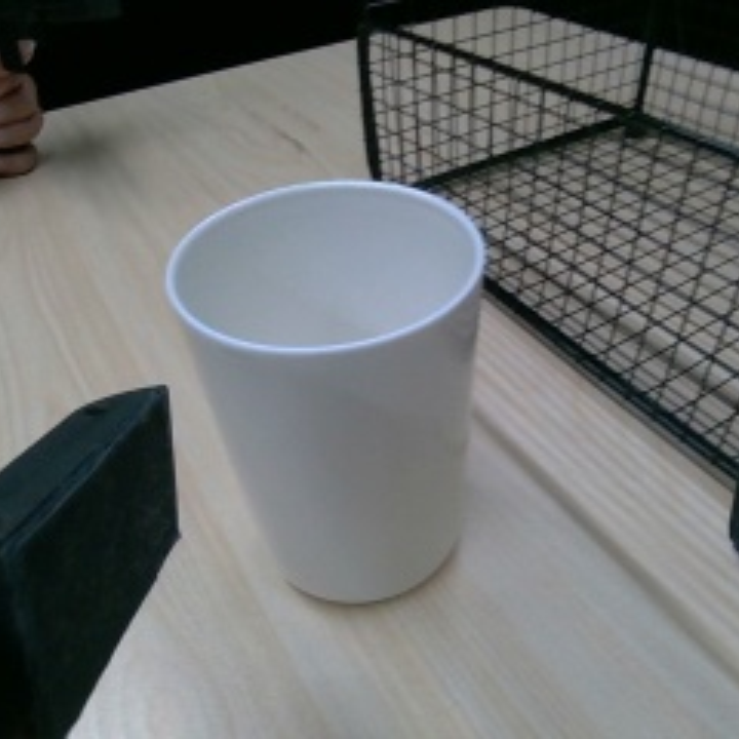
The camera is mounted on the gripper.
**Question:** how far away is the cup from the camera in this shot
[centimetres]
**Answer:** The cup sits about 13.4 cm away.

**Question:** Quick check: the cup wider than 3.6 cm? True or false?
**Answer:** True.

